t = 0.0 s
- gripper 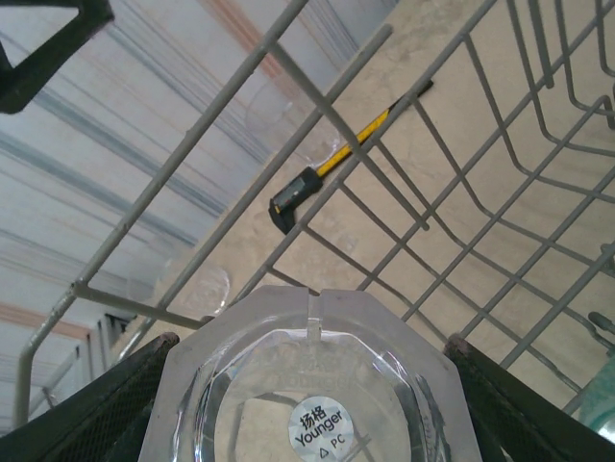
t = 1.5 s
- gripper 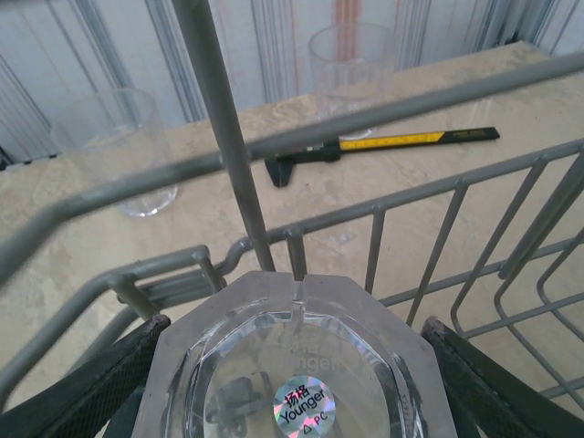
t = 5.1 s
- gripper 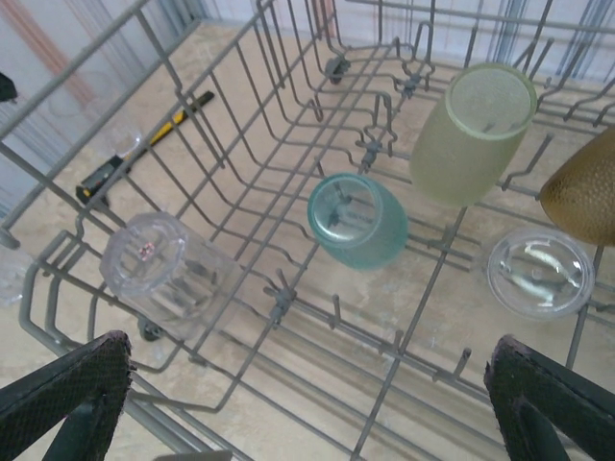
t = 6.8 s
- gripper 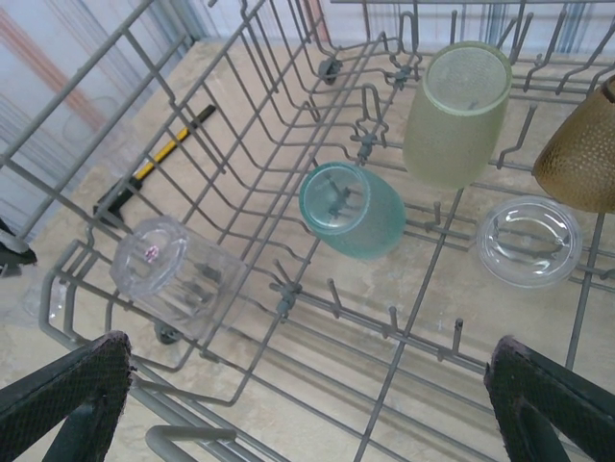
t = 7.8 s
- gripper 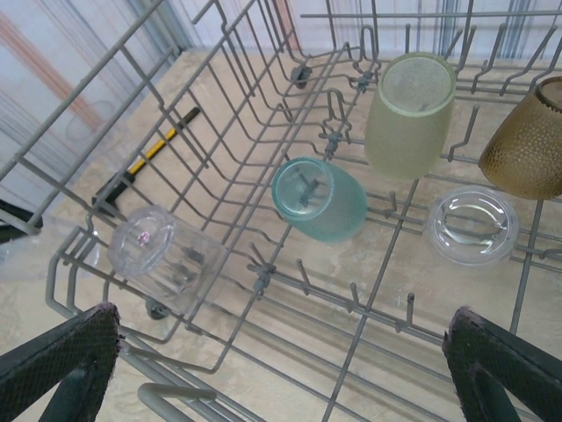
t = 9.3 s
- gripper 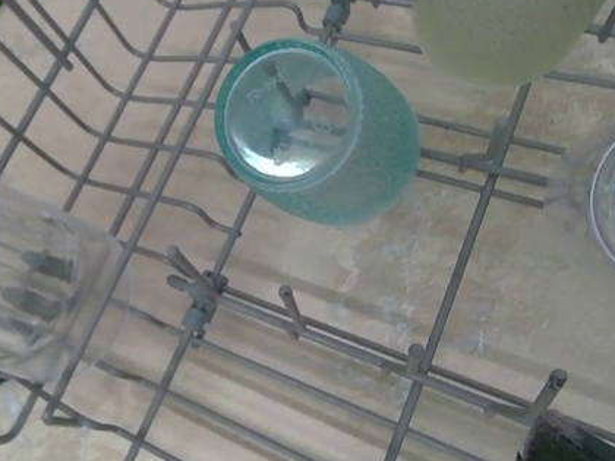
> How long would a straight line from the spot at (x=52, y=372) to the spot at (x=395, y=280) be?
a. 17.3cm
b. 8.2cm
a
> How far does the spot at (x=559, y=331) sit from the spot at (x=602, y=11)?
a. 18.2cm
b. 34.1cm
a
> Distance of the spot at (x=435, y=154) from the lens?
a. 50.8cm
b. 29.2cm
b
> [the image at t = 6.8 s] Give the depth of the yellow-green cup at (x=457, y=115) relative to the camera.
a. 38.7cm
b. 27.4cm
b
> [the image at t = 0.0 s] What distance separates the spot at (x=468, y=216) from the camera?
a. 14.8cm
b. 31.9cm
b
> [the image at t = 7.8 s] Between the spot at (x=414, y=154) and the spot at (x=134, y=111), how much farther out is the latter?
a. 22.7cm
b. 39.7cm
b
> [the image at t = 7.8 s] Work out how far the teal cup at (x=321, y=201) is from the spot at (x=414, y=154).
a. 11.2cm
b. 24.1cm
a
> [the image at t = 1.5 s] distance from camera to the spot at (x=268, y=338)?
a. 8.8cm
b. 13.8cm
a
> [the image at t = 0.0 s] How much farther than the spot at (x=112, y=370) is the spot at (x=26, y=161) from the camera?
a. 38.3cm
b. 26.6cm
a
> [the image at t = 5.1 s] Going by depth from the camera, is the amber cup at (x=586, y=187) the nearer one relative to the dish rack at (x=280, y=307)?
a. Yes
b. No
a
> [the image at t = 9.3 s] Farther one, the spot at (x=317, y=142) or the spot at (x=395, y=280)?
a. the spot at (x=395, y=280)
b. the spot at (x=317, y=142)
a
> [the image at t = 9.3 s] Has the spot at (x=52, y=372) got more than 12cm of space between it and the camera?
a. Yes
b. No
a
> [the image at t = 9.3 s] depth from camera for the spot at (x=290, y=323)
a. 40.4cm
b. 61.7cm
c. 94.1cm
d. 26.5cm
d
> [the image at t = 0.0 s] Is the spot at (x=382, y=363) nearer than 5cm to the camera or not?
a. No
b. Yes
a
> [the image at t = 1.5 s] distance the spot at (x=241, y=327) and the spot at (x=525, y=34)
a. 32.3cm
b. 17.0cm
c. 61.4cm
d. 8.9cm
c
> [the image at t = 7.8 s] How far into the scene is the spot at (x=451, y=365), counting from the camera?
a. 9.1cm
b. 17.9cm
a
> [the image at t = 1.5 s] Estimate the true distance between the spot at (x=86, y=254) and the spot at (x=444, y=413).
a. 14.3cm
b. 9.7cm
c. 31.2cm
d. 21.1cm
c
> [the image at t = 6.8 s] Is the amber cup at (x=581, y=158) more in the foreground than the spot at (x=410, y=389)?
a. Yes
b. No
a
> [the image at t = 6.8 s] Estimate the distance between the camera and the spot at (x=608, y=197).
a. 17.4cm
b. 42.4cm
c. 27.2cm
c
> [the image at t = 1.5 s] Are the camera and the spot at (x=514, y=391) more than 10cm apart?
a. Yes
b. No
b
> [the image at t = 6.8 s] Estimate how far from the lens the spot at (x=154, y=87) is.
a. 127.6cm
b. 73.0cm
b
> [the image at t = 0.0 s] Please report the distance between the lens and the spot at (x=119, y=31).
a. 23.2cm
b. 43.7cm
b
